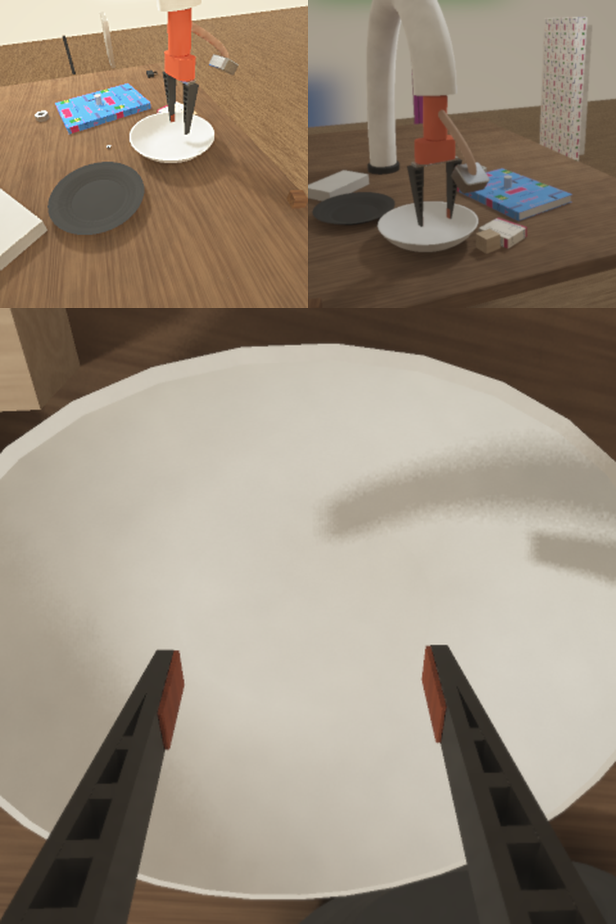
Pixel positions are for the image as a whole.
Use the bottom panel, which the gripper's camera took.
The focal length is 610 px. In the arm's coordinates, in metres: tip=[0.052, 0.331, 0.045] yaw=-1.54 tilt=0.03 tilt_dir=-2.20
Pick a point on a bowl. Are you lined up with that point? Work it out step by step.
Bowl: pixel (301, 608)
Going straight down, the gripper lands at: (299, 563)
Offset right in the picture ≈ 0.001 m
Offset up in the picture ≈ -0.016 m
Picture right, in the arm's axes = (cos(yaw), sin(yaw)) = (cos(-1.54), sin(-1.54)) = (0.031, -1.000)
Picture up, in the arm's axes = (-sin(yaw), cos(yaw)) = (1.000, 0.031)
Move = offset right × picture right + offset up × picture up = 0.001 × (0.031, -1.000) + (-0.016) × (1.000, 0.031) = (-0.016, -0.001) m
Goal = tip + move = (0.052, 0.331) + (-0.016, -0.001) = (0.036, 0.330) m
Length of the move = √((-0.016)² + (-0.001)²) = 0.016 m
Lined up (within 0.02 m)? 0.016 < 0.02, so yes
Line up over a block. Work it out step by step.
Block: pixel (7, 322)
Going straight down, the gripper lands at: (299, 563)
Offset right in the picture ≈ -0.053 m
Offset up in the picture ≈ 0.073 m
Picture right, in the arm's axes = (cos(yaw), sin(yaw)) = (cos(-1.54), sin(-1.54)) = (0.031, -1.000)
Picture up, in the arm's axes = (-sin(yaw), cos(yaw)) = (1.000, 0.031)
Move = offset right × picture right + offset up × picture up = -0.053 × (0.031, -1.000) + 0.073 × (1.000, 0.031) = (0.071, 0.055) m
Goal = tip + move = (0.052, 0.331) + (0.071, 0.055) = (0.123, 0.386) m
Length of the move = √(0.071² + 0.055²) = 0.090 m
Lined up already (within 0.02 m)? 0.090 ≥ 0.02, so no
